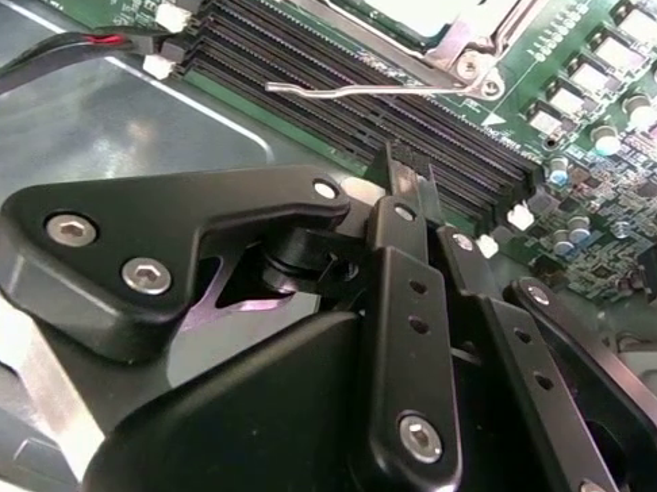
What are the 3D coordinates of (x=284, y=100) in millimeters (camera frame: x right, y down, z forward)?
(-17, -56, 204)

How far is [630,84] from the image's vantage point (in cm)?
16.9

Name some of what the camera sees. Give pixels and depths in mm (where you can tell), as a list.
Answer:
- thin wire locking lever [367,89]
- cpu cover [449,41]: 166 mm

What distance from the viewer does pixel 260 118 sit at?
8.41 inches

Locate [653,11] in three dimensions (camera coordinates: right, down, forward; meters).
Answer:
(0.097, -0.070, 0.149)

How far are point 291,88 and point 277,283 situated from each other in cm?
10.7

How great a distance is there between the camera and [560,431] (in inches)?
2.95

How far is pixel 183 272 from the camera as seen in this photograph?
0.078 metres

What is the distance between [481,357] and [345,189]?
5.4cm

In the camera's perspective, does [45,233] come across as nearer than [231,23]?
Yes

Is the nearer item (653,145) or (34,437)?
(34,437)

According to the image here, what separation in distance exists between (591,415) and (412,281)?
0.141 feet

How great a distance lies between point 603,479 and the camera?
0.232 feet

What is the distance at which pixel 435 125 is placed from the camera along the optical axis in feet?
0.634

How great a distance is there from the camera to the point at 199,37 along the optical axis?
0.186 meters

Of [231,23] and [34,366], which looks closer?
[34,366]

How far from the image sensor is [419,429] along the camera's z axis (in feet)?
0.219

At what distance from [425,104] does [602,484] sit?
144 millimetres
